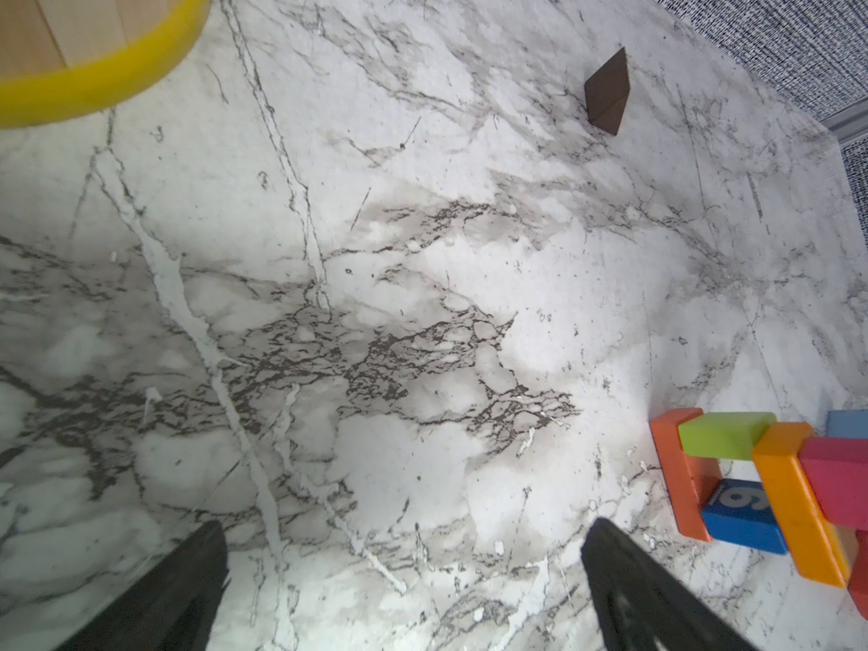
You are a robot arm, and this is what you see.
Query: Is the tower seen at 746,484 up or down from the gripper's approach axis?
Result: down
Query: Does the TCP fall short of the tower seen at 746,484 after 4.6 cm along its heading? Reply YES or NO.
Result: YES
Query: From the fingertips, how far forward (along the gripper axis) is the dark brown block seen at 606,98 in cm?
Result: 20.1 cm
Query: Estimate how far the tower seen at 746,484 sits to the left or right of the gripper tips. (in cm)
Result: 18.2 cm right
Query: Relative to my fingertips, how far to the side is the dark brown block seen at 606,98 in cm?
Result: 13.0 cm right
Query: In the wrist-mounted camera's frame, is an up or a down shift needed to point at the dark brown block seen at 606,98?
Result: up
